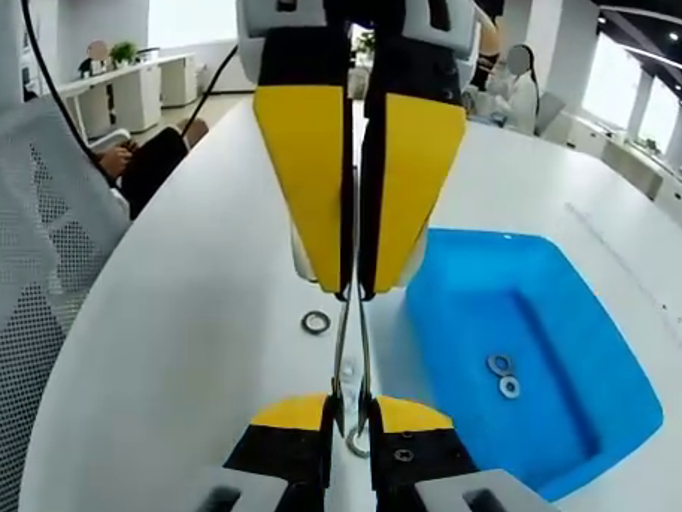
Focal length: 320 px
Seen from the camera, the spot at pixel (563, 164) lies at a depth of 0.606 meters.
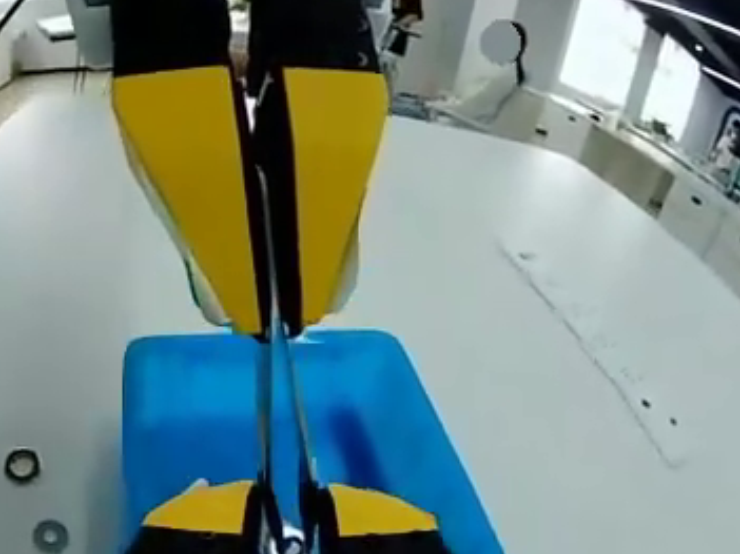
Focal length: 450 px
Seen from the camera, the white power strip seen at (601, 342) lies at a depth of 0.364 meters.
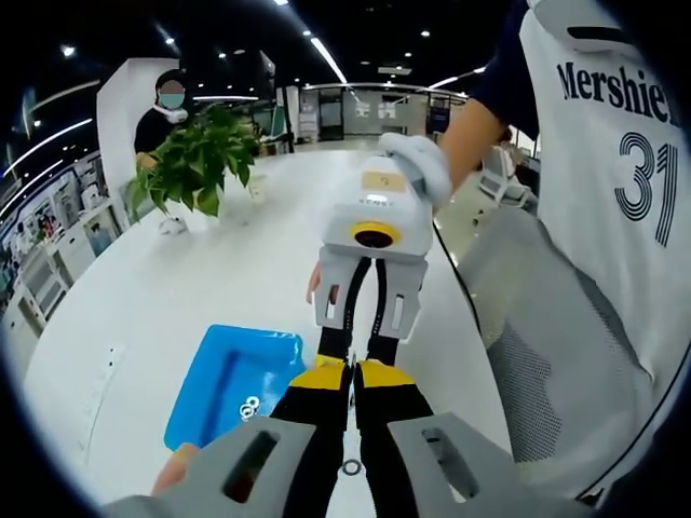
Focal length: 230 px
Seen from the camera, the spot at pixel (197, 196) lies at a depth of 0.442 meters.
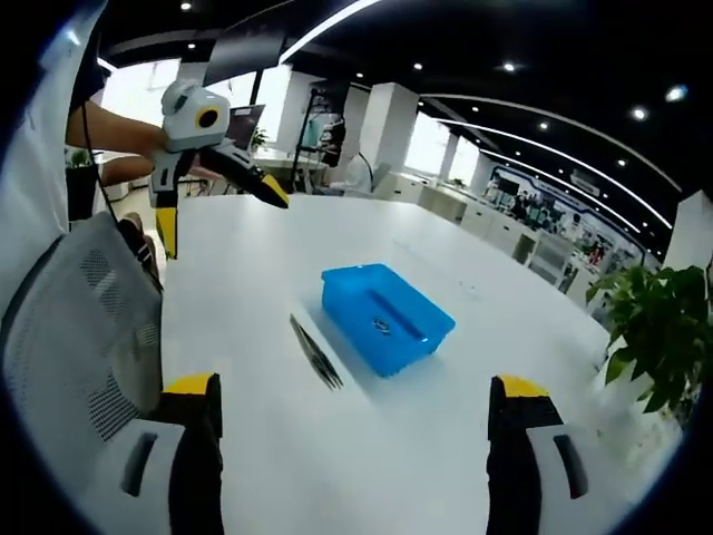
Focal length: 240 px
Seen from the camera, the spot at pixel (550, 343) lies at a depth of 0.392 meters.
